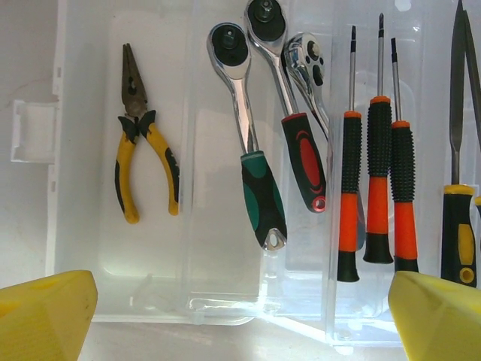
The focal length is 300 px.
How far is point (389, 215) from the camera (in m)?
0.175
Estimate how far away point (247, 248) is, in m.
0.277
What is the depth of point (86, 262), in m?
0.256
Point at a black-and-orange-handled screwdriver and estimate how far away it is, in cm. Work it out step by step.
Pixel: (379, 114)
Opposite edges: (368, 138), (391, 138)
Apparent size = 391 - 368 = 23 px
Physical size: about 1.2 cm
Depth = focal length * physical size / apparent size = 300 * 1.2 / 23 = 15.7 cm
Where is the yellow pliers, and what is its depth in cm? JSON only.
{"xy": [139, 119], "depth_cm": 26.5}
